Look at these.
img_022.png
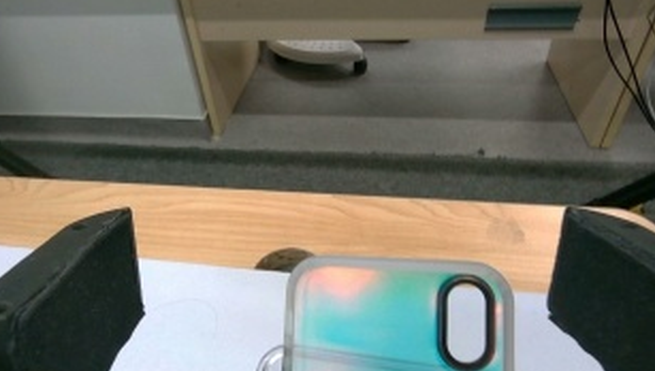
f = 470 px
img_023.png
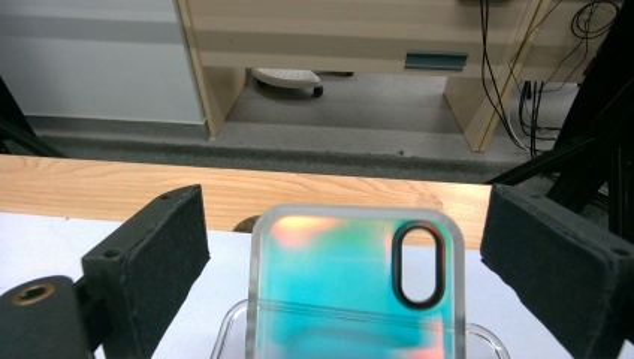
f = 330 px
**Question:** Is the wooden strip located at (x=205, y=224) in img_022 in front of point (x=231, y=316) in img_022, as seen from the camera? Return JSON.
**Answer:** {"estimate": false}

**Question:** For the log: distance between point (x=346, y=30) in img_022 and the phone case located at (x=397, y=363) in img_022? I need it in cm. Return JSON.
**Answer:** {"estimate_cm": 121.5}

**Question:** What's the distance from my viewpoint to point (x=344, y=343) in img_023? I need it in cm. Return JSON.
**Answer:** {"estimate_cm": 12.2}

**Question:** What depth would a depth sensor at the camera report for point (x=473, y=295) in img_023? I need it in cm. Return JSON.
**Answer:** {"estimate_cm": 20.5}

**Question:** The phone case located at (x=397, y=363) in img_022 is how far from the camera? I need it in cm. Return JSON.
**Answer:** {"estimate_cm": 15.6}

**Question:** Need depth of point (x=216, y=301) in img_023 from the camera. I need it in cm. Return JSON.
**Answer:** {"estimate_cm": 20.2}

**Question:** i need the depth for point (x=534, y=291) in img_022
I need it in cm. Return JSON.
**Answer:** {"estimate_cm": 29.1}

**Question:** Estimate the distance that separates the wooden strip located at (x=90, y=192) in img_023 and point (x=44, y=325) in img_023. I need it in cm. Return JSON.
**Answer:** {"estimate_cm": 31.2}

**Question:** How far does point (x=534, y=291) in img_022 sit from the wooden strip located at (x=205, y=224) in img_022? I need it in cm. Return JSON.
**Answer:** {"estimate_cm": 23.1}

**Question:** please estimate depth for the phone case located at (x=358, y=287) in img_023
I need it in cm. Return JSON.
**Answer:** {"estimate_cm": 12.2}

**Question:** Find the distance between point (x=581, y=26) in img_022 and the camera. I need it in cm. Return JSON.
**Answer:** {"estimate_cm": 118.4}

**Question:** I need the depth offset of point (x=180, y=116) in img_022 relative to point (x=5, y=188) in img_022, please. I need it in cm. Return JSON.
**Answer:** {"estimate_cm": 109.2}

